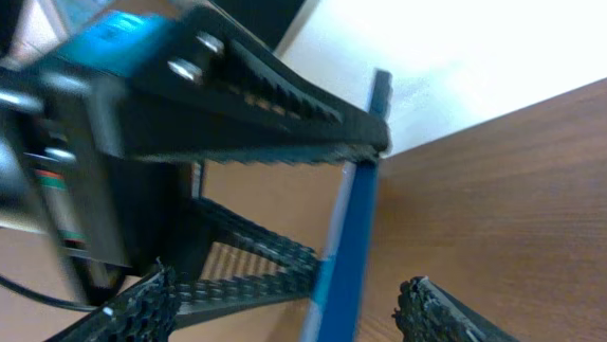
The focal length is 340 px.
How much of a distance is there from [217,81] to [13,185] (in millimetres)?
70

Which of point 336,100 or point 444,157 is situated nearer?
point 336,100

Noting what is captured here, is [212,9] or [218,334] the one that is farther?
[218,334]

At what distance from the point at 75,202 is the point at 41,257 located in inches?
27.80

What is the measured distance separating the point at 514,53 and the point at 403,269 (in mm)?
356

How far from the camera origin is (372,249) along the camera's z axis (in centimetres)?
66.0

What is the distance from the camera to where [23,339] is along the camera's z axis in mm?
591

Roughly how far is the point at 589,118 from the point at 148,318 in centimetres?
54.9

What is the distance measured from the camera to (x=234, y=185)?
793 mm

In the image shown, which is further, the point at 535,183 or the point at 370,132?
the point at 535,183

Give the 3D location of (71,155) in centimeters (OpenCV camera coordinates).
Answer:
(-5.7, -0.4, 8.1)

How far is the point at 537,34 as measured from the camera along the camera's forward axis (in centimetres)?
45.8

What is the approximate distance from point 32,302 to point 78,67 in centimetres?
74.8

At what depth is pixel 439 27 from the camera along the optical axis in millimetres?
526

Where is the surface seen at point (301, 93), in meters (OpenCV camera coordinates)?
(-0.001, -0.025, 0.112)

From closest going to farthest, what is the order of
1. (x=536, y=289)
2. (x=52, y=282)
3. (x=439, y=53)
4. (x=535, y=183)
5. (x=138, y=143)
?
(x=138, y=143) → (x=536, y=289) → (x=535, y=183) → (x=439, y=53) → (x=52, y=282)

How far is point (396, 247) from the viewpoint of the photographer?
60.3 cm

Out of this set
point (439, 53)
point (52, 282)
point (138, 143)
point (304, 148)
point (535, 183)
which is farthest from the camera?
point (52, 282)

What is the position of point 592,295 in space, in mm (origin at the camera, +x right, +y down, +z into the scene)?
(251, 108, 307)

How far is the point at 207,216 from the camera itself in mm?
173

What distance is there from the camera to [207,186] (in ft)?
2.525

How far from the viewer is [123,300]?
7.2cm

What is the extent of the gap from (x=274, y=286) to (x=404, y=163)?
697 millimetres
